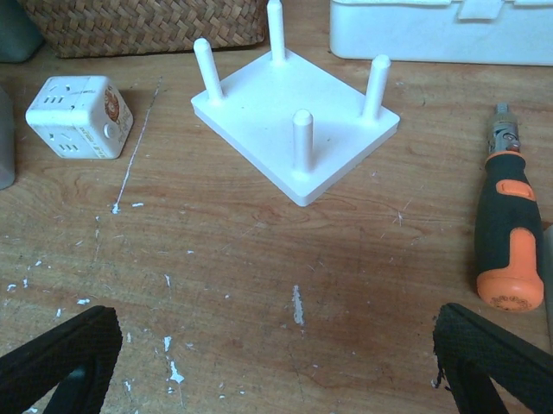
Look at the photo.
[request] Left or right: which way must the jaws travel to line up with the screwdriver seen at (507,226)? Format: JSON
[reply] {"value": "right"}
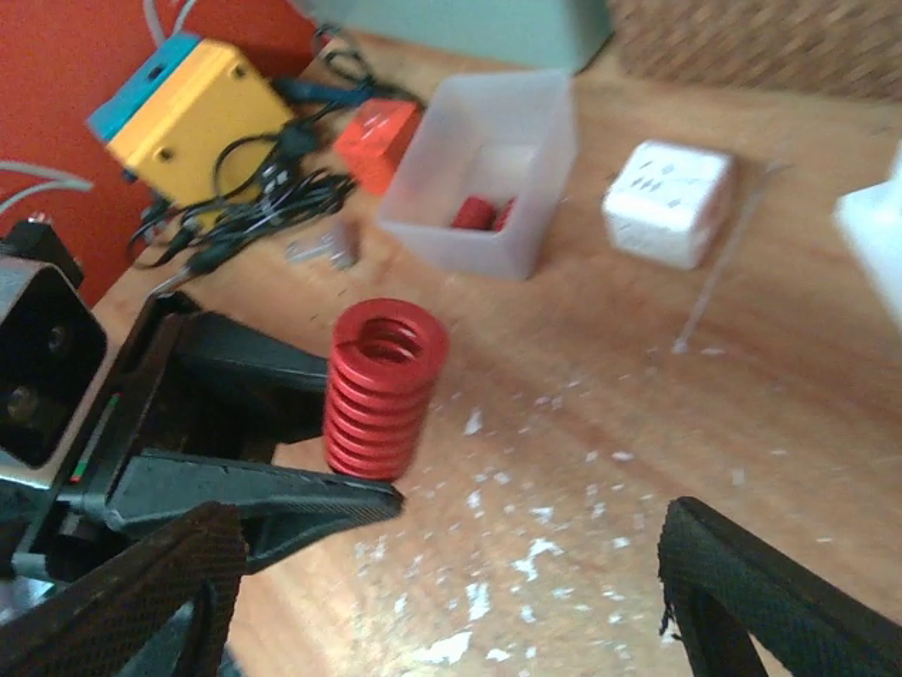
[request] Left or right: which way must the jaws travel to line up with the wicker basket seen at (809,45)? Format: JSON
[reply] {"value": "right"}
